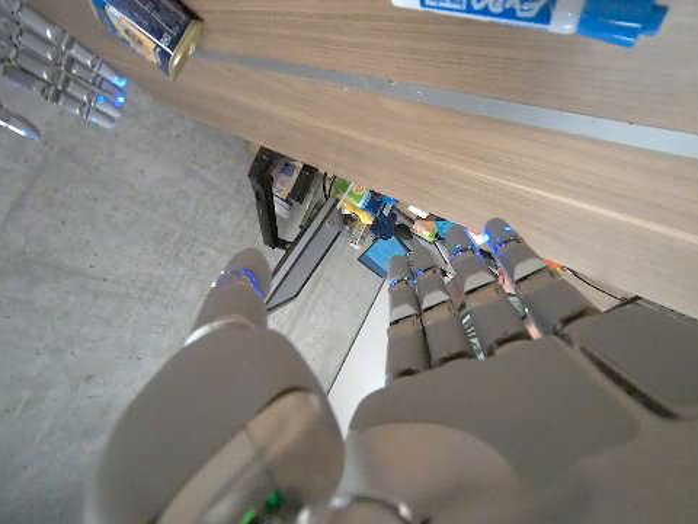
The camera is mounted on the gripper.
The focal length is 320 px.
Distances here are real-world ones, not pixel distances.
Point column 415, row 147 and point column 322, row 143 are 5.6 in apart.
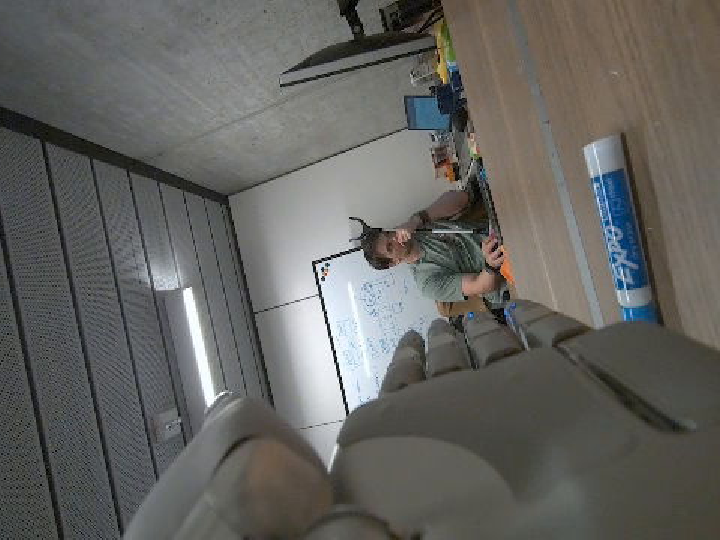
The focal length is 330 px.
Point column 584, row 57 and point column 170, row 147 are 79.3 in apart.
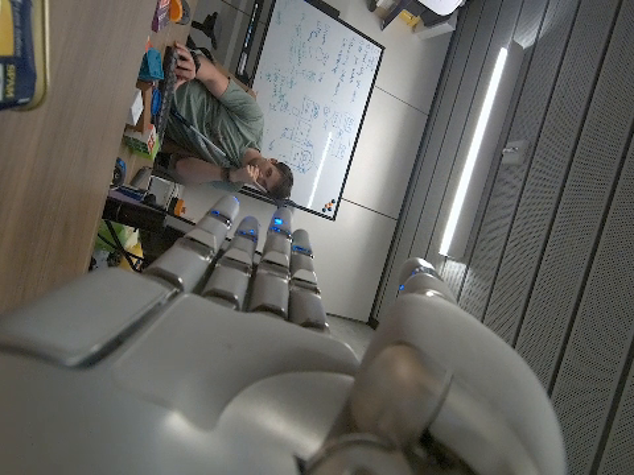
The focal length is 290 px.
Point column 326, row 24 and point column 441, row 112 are 40.5 in apart.
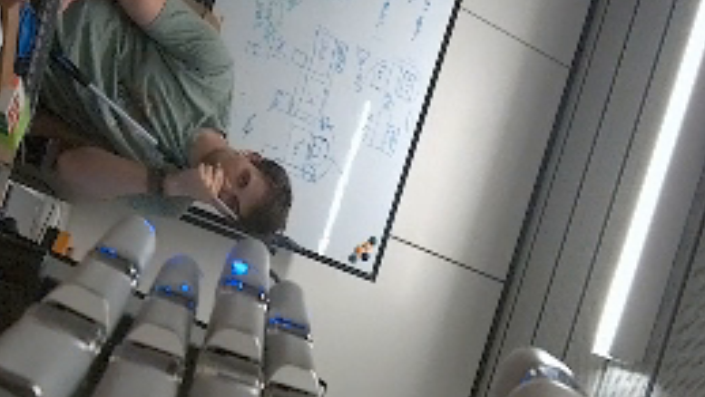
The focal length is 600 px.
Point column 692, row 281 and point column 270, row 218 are 45.5 in apart.
